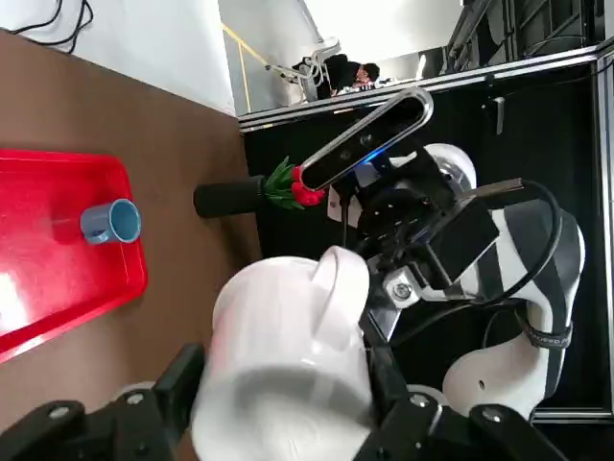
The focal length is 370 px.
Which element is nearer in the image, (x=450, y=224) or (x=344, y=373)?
(x=344, y=373)

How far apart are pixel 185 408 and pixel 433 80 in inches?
47.94

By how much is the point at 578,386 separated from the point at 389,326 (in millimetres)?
1253

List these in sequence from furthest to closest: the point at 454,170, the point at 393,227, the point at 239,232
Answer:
1. the point at 239,232
2. the point at 454,170
3. the point at 393,227

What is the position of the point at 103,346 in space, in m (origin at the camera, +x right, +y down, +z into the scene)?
(-0.357, 0.192, 0.642)

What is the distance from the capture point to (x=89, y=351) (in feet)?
2.016

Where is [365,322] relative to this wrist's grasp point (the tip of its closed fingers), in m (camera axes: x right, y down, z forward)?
(0.049, 0.013, 0.117)

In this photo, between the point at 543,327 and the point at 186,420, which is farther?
the point at 543,327

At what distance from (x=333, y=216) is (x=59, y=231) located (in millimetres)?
502

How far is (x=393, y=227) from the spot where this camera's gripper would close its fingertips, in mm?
147

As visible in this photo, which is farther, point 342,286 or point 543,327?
point 543,327

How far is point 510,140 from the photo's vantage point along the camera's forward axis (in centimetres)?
111.5

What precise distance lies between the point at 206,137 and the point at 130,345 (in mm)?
651

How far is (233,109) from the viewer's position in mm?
1343

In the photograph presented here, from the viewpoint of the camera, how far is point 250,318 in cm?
13.5

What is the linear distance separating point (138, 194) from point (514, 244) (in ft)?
2.346

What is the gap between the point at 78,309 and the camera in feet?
1.924

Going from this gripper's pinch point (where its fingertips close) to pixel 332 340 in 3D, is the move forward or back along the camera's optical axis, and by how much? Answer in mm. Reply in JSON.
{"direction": "back", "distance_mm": 28}

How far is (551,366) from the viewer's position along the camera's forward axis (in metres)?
0.444

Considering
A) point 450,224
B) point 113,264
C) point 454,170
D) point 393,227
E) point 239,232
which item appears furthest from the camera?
point 239,232

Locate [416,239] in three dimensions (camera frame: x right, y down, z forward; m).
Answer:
(0.074, 0.003, 0.253)

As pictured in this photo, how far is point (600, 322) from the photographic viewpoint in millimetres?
1116

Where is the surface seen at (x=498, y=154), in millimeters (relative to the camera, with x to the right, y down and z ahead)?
(579, -249, 1130)

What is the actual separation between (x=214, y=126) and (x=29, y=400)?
0.878m

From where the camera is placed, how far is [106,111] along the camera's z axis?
2.362 ft

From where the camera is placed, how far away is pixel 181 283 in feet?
2.933

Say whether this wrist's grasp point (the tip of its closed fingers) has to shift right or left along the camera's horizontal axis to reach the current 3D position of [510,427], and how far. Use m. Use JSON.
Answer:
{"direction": "right", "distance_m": 0.058}
